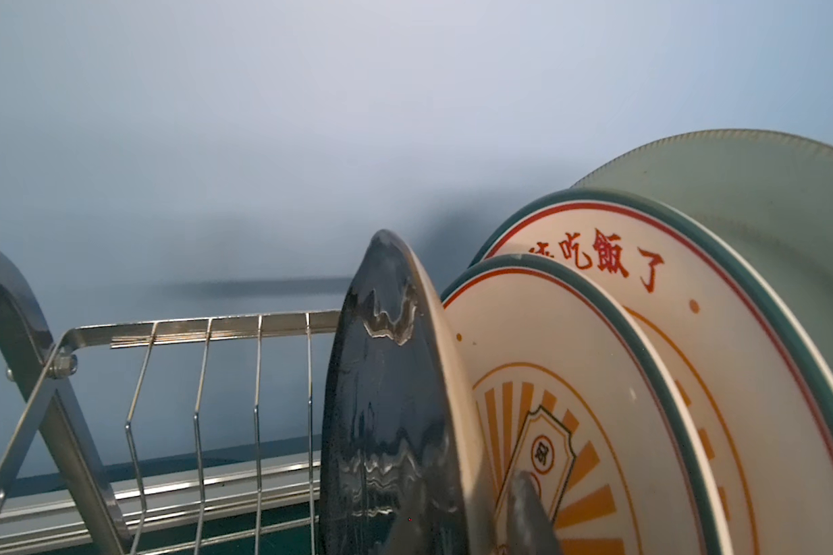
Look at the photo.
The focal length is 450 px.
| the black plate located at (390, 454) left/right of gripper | Left |
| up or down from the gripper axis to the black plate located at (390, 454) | Down |
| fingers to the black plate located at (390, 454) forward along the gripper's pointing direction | 27 millimetres |
